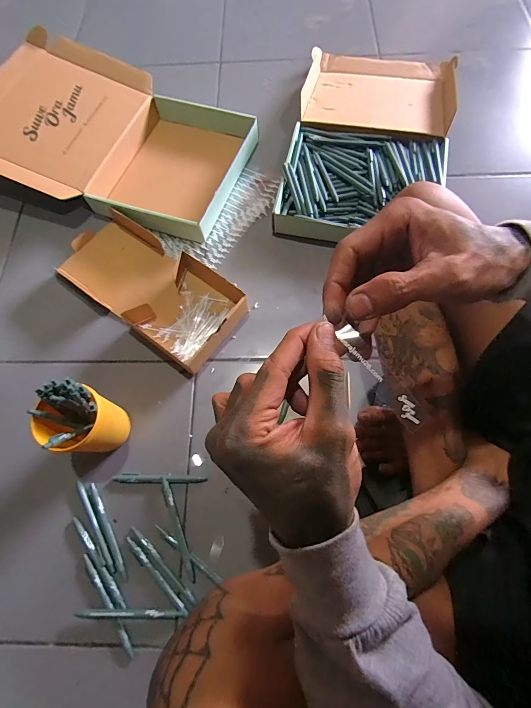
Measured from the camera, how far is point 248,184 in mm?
714

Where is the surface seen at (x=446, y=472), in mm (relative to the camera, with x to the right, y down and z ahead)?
(218, 143, 411)

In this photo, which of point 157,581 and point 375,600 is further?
point 157,581

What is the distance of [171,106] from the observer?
740 mm

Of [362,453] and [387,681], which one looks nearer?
[387,681]

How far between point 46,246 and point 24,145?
195mm

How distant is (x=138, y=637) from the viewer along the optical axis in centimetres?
45.1

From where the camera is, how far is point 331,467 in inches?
7.26

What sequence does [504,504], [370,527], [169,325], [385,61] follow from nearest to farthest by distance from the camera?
[370,527] < [504,504] < [169,325] < [385,61]

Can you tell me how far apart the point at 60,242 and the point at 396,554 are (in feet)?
2.448

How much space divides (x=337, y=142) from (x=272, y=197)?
171 mm

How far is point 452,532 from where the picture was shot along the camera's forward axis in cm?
33.6

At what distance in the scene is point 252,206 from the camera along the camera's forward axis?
69.6 cm

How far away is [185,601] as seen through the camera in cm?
46.3

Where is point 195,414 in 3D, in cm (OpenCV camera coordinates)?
(-11.4, 9.8, 55.5)

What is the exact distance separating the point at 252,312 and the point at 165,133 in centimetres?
45.5

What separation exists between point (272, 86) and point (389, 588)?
98.3 cm

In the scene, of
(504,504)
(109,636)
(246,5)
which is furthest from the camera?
(246,5)

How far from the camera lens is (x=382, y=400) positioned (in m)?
0.557

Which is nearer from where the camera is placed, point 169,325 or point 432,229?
point 432,229

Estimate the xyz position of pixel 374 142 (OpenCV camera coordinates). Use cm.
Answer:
(21.6, -41.8, 67.5)

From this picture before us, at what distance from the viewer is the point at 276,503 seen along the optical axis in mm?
193

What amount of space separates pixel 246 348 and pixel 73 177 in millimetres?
476
